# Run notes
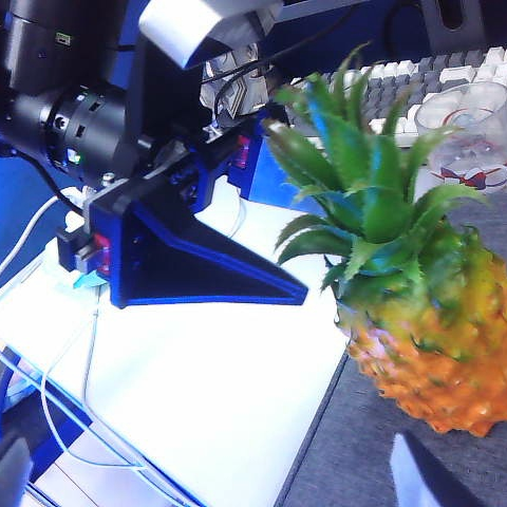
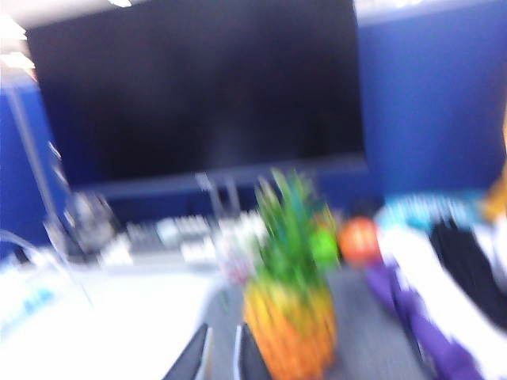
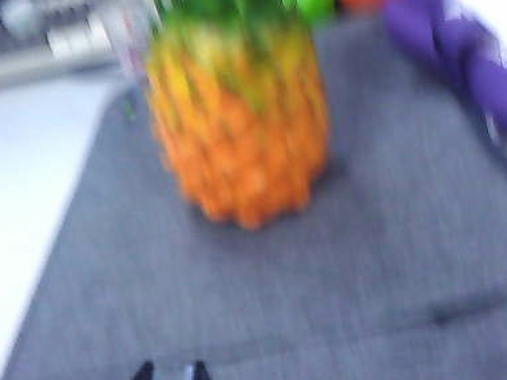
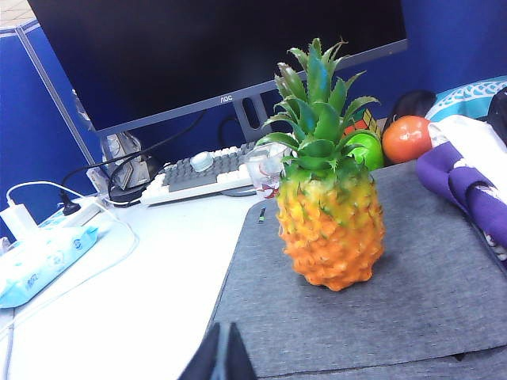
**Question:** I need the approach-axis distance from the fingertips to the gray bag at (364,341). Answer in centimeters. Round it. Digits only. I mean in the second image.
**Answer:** 21

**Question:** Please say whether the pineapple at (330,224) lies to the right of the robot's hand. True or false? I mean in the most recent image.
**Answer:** true

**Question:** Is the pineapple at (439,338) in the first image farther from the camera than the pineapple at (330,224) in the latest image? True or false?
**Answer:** false

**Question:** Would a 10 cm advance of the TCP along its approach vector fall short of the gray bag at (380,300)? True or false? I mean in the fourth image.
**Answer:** true

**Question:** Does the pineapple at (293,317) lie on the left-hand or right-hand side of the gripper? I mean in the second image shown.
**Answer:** right

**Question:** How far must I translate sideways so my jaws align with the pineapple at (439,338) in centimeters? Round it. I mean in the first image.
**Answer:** right by 9

